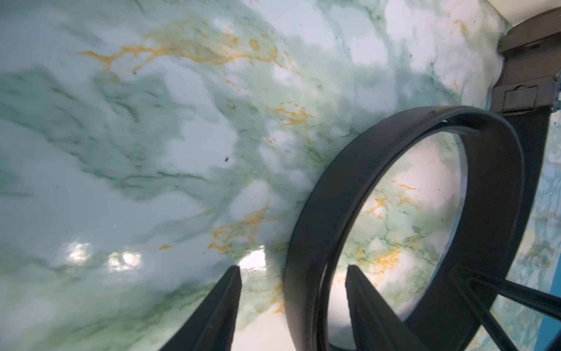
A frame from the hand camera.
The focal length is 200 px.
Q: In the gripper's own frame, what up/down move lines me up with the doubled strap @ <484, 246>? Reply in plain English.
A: The up/down offset of the doubled strap @ <484, 246> from the tool axis, in the gripper frame, is 5.7 cm down.
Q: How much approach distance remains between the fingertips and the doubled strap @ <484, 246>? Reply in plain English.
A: Depth-wise, along the approach, the doubled strap @ <484, 246> lies in front of the fingers by 6.8 cm.
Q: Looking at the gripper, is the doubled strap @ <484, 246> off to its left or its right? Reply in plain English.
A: Aligning the TCP with the doubled strap @ <484, 246> requires a shift to the right.
